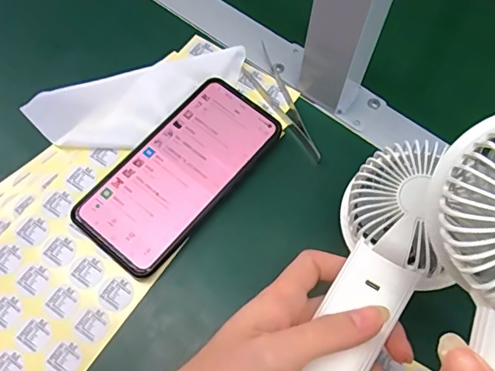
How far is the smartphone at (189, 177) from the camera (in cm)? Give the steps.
Edges: (102, 250), (252, 101)
True size parallel to the image plane: about 15.9 cm
Size in pixels = sqrt((252 - 102)^2 + (250 - 101)^2) = 211 px
Focal length: about 480 px
Distance = focal length * true size / size in pixels = 480 * 15.9 / 211 = 36.2 cm
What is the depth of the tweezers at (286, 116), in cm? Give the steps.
Edges: (261, 44), (320, 158)
True size parallel to the image plane: about 10.6 cm
Size in pixels = sqrt((320 - 261)^2 + (158 - 44)^2) = 128 px
Distance = focal length * true size / size in pixels = 480 * 10.6 / 128 = 39.8 cm
